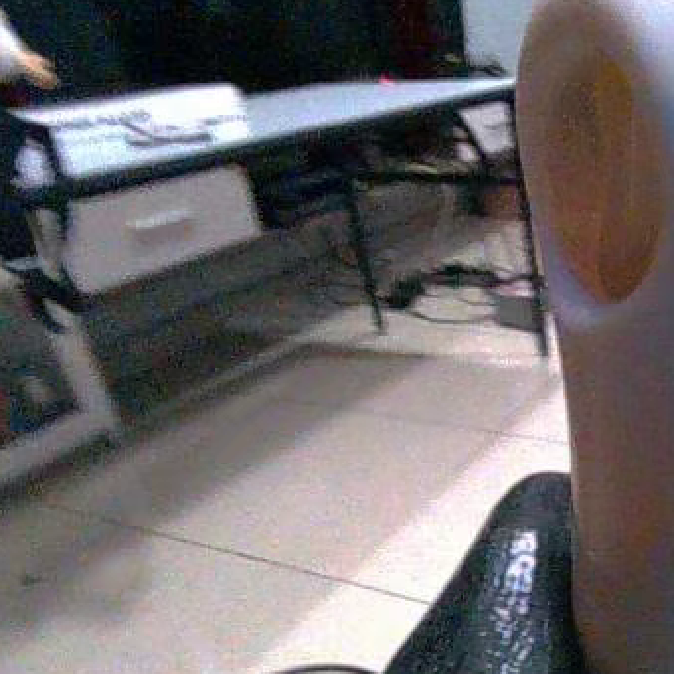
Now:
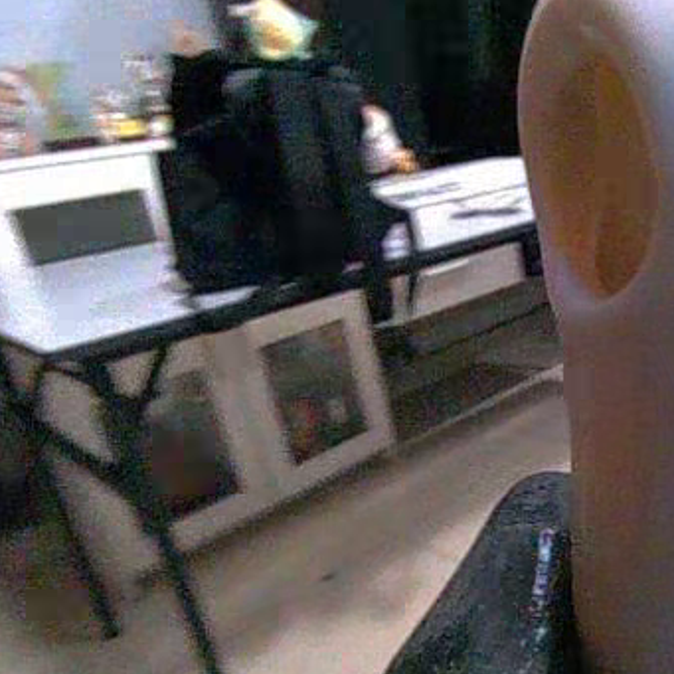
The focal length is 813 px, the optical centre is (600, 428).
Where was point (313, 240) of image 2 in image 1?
out of view
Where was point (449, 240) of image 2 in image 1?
[118, 169]
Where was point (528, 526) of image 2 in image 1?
on the gripper
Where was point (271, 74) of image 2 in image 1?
out of view
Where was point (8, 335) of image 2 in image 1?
out of view
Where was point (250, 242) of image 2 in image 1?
out of view
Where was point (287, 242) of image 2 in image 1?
out of view
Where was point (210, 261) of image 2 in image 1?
out of view
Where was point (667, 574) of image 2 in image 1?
on the gripper
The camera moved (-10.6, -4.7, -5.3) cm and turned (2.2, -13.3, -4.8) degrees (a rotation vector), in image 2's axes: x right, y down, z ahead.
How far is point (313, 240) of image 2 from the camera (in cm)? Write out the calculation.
In image 1: out of view, so can't triangulate
Estimated depth ≈ 92.3 cm
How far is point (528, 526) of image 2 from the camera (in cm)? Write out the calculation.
In image 1: it moves with the camera, so can't triangulate
Estimated depth ≈ 7.2 cm
